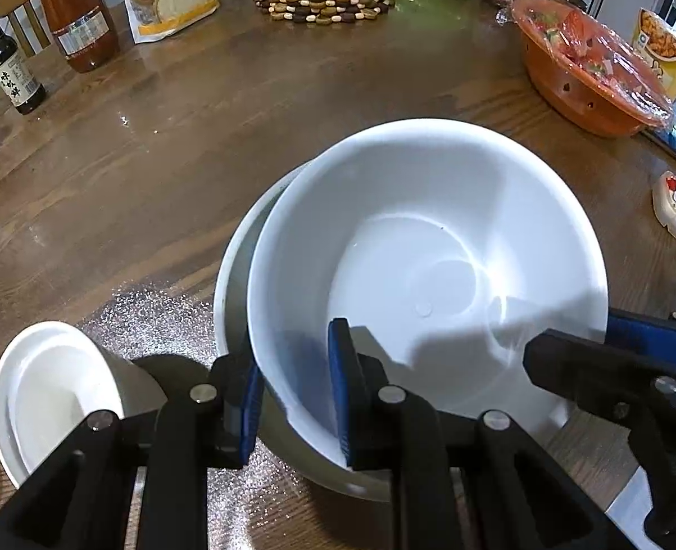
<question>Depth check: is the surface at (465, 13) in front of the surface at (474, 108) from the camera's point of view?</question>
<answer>no</answer>
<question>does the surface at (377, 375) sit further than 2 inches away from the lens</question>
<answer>yes</answer>
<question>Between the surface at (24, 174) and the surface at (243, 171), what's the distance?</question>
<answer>9.1 inches</answer>
